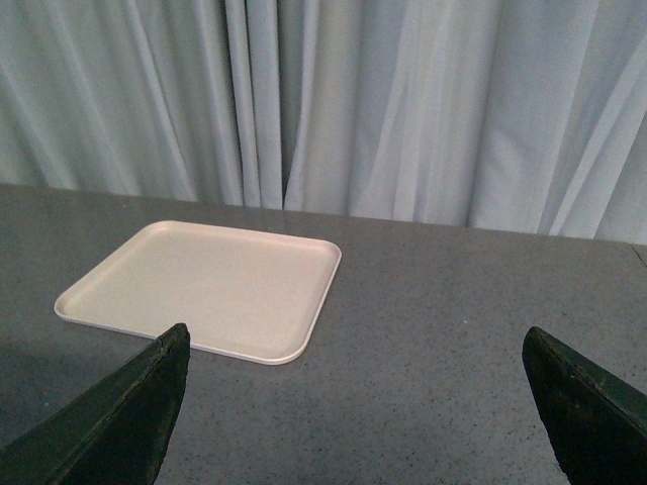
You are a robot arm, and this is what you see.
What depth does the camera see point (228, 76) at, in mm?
Its depth is about 586 millimeters.

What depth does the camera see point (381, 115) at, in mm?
Its depth is about 536 millimeters.

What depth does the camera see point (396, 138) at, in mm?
Its depth is about 556 millimeters.

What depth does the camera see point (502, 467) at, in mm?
Its depth is about 309 millimeters.

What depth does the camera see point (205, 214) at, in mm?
Its depth is about 682 millimeters.

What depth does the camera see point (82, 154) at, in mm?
Its depth is about 742 millimeters.

